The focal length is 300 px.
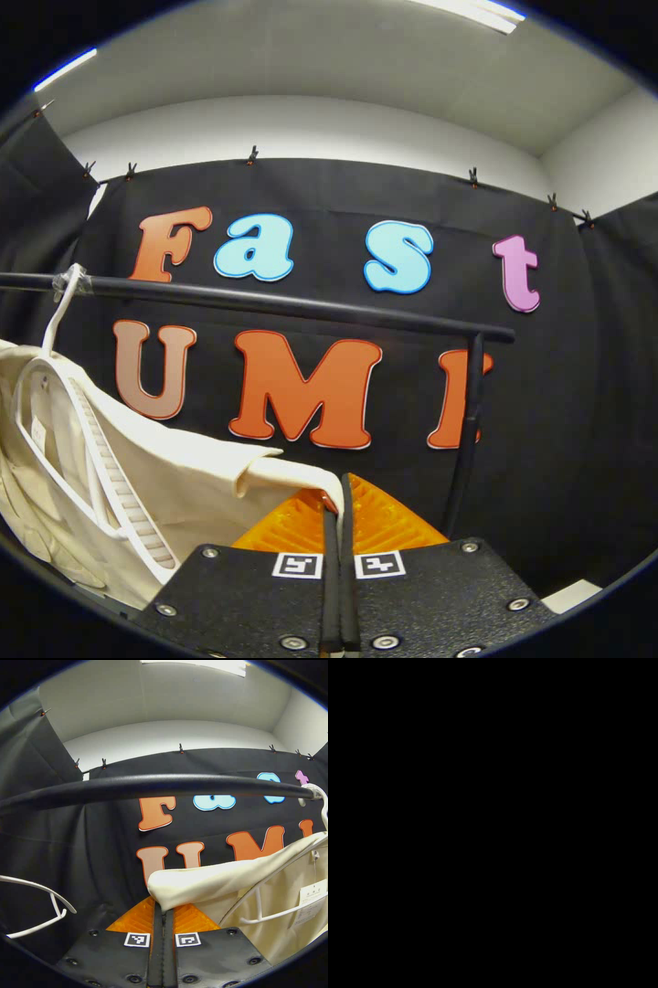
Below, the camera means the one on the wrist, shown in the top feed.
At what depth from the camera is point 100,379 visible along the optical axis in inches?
29.89

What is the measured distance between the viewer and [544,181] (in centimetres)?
159.1

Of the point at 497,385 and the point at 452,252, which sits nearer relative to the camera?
the point at 497,385

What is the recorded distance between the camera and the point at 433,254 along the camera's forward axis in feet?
2.74

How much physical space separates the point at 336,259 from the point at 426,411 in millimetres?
545

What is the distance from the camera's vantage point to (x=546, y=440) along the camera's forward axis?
2.248 ft

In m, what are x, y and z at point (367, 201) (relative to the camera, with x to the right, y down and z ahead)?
(0.129, -0.484, 0.893)

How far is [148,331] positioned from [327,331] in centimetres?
55.2

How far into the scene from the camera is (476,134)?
66.38 inches

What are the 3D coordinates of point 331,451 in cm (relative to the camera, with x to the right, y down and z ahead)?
(0.5, 35.9, 69.1)

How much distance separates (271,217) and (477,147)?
1.98 metres

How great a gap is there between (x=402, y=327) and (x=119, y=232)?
1.19 meters

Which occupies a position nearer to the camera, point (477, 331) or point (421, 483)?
point (477, 331)

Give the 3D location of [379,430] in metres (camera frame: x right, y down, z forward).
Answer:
(0.128, 0.297, 0.702)

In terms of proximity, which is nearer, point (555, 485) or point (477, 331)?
point (477, 331)

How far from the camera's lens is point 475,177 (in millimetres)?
942

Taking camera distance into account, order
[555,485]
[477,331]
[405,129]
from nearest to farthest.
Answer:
[477,331], [555,485], [405,129]

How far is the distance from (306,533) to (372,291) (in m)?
0.76

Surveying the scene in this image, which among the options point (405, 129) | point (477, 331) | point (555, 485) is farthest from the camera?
point (405, 129)

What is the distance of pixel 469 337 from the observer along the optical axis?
0.30 meters

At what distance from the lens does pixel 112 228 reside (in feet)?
2.93

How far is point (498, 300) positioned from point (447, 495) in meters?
0.68

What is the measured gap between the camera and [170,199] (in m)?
0.92
